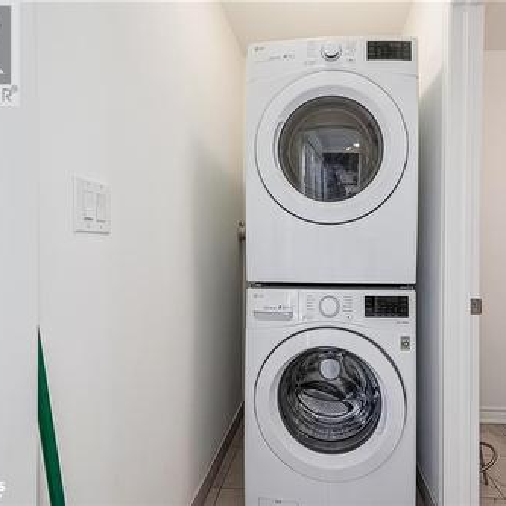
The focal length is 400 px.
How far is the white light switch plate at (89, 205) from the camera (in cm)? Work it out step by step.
Edges: (90, 179), (90, 234)
Real span: about 12.8 cm
Apparent span = 234 - 179 = 55 px
Distance = focal length * real span / apparent span = 400 * 12.8 / 55 = 93.1 cm
